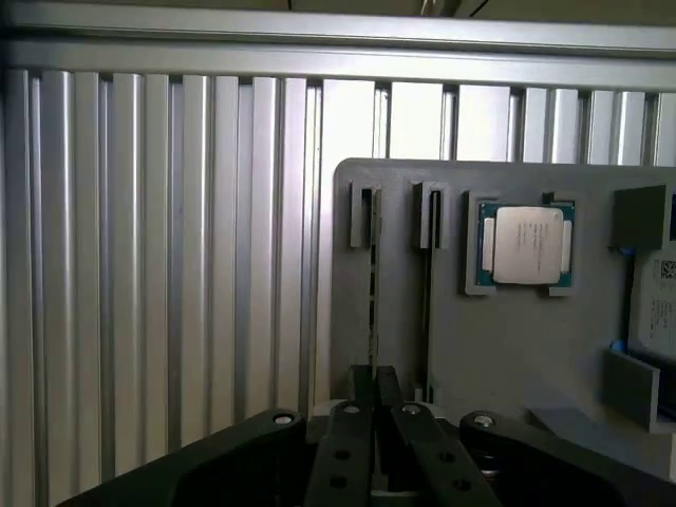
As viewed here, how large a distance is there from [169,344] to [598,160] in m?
0.278

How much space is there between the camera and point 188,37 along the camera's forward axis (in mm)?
238

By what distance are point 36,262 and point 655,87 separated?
38.0 cm

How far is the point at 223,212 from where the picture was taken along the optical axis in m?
0.243

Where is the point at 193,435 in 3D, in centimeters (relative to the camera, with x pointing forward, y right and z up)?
(24.7, -8.6, -10.6)

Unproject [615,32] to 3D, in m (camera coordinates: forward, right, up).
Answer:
(0.241, 0.163, 0.133)

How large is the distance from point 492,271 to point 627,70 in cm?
14.8

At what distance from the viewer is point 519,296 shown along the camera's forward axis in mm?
240

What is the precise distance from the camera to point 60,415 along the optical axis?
0.246 meters

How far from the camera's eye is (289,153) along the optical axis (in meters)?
0.242

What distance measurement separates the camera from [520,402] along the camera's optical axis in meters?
0.243

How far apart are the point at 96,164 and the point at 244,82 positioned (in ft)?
0.323

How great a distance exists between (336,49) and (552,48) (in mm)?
126

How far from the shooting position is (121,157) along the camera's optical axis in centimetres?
24.0

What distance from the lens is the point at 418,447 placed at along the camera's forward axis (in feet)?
0.288

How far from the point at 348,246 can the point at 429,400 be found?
0.096 meters

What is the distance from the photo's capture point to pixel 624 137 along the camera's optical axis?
244 mm

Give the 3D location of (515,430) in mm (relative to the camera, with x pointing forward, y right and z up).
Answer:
(96, 42, -40)
